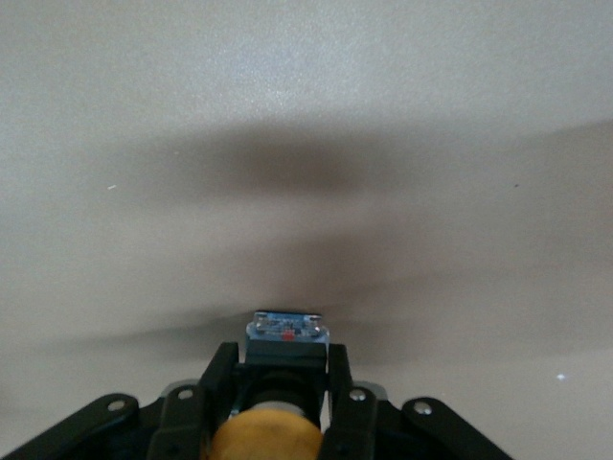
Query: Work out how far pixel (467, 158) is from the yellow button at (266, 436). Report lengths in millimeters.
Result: 131
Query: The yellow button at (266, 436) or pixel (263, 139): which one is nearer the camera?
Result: yellow button at (266, 436)
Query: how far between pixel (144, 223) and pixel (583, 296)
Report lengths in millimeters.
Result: 210
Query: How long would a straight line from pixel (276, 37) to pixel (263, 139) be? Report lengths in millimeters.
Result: 39
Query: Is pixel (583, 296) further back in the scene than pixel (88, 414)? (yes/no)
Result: Yes.
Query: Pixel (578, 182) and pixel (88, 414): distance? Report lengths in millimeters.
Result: 204
